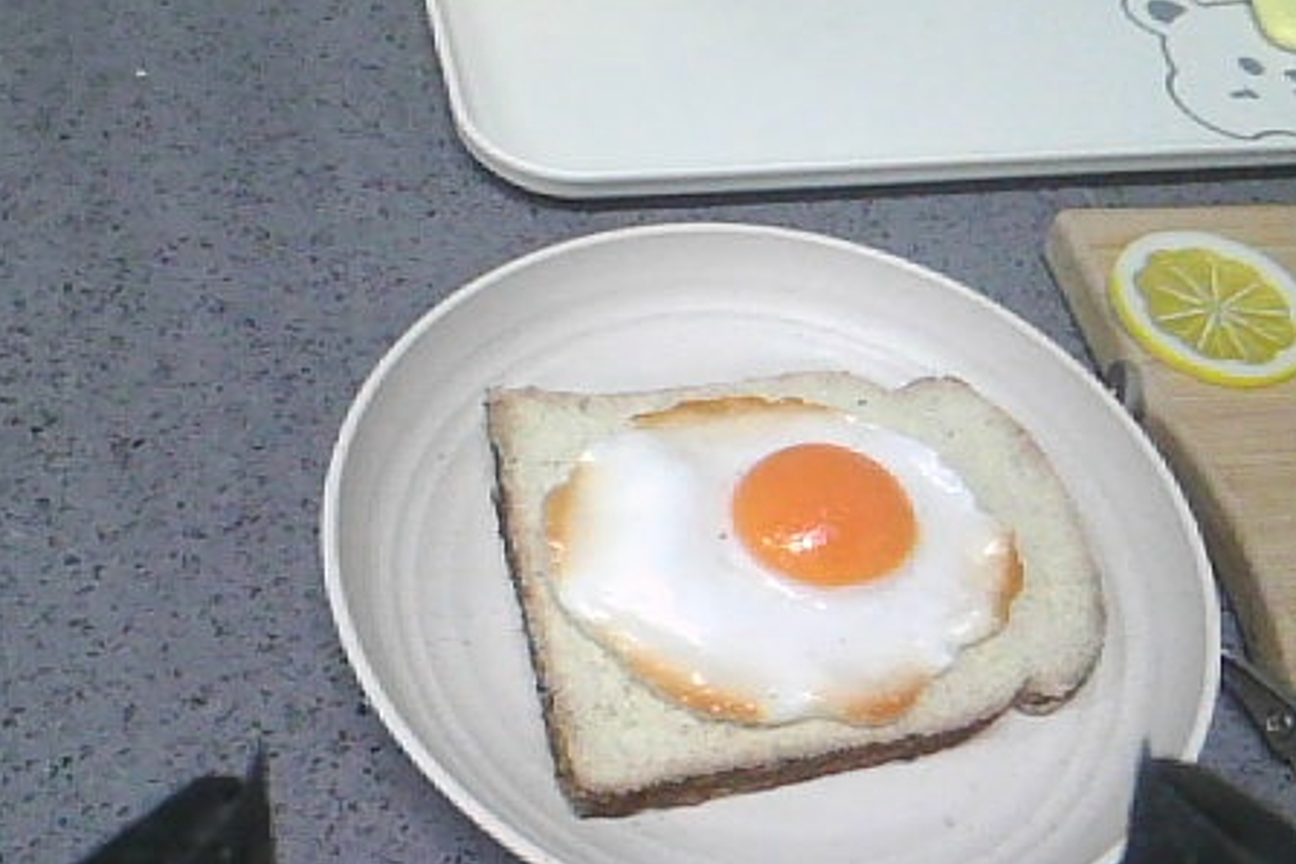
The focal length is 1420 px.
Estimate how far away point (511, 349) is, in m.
0.354
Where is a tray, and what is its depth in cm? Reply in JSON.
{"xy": [708, 42], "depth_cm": 48.0}
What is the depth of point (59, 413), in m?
0.336
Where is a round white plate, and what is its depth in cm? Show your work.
Pixel: (955, 845)
Edge pixels: (336, 445), (1203, 733)
Apparent span = √((1203 - 336)² + (733 - 445)²) = 914 px
Physical span ≈ 19.5 cm
Distance from the camera = focal length · physical span / apparent span = 1420 · 19.5 / 914 = 30.3 cm
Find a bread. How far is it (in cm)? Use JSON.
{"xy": [633, 752], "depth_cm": 28.3}
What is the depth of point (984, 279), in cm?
42.0
